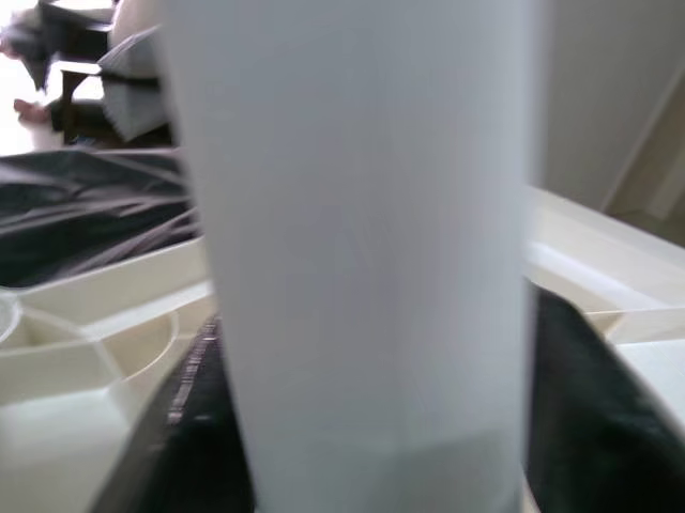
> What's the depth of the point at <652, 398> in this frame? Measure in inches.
It's roughly 2.4 in from the lens.
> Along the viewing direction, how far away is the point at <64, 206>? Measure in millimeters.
Approximately 366 mm.
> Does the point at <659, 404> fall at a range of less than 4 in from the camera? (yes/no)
Yes.
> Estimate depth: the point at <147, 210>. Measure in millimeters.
Somewhere near 385 mm.
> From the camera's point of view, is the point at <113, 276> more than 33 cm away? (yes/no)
No.
